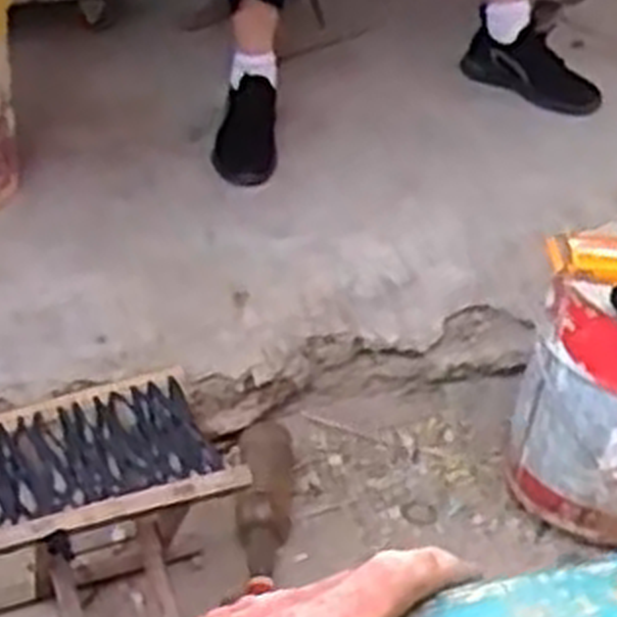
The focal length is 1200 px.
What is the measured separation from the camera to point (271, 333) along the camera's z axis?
178.9cm

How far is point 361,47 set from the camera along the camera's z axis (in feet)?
8.099

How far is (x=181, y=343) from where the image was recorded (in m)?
1.786

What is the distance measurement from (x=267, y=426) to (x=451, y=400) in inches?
13.95

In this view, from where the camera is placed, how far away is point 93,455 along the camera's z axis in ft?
4.634

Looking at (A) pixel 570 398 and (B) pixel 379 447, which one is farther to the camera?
(B) pixel 379 447

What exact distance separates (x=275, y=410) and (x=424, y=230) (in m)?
0.380

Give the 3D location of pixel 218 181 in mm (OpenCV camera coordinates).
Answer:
(-155, -215, 2056)

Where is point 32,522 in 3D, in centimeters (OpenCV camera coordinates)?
(-28.8, 22.2, 121.7)

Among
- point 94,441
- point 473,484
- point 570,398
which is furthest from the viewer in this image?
point 473,484

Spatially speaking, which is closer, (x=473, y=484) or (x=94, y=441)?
(x=94, y=441)

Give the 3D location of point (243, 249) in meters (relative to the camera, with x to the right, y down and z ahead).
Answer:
(-0.100, -0.089, 1.840)

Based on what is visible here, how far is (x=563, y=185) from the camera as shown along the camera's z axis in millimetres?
1988

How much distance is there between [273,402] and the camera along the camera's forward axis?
1.793 metres

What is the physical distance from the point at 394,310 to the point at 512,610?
4.614ft

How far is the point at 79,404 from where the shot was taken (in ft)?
4.715

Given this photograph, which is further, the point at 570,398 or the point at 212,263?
the point at 212,263

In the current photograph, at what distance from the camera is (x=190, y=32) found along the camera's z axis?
2550 millimetres

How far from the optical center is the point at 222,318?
1799 mm

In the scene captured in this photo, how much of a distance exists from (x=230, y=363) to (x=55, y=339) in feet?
0.863

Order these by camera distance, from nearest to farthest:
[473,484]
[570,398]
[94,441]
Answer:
[94,441] < [570,398] < [473,484]

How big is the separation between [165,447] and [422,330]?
573 mm

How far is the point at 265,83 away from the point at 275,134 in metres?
0.098
